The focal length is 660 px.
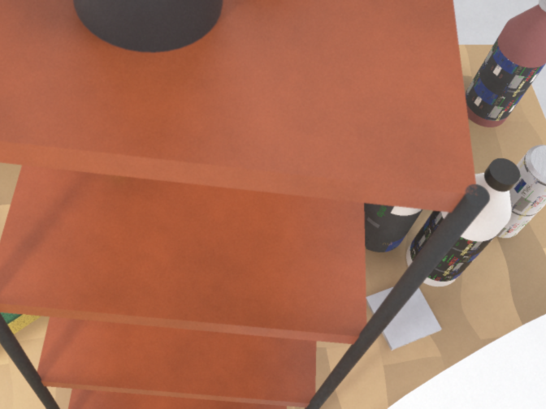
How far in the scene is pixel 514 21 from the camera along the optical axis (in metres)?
0.799

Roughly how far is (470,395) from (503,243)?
0.593 meters

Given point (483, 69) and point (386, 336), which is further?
point (483, 69)

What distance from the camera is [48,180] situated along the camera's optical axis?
0.405 meters

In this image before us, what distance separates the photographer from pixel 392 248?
787 mm

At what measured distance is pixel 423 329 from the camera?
29.40 inches

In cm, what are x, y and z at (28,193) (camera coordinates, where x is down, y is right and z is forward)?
(-0.7, -14.6, 39.9)

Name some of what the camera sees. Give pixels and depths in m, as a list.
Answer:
- tile [407,320]: 0.749 m
- bottle [513,63]: 0.811 m
- can [535,185]: 0.724 m

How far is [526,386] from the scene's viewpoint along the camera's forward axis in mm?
265

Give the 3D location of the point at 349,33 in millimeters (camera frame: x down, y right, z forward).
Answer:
(-71, 32, 276)

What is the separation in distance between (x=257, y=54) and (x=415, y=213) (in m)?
0.481

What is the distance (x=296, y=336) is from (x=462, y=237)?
347mm

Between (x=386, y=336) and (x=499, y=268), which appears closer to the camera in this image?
(x=386, y=336)

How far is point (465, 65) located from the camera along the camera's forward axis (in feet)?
3.176

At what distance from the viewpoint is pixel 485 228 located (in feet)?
2.165

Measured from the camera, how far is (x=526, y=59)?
2.621 feet

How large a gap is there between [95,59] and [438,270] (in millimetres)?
572

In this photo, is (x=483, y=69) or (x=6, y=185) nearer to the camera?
(x=6, y=185)
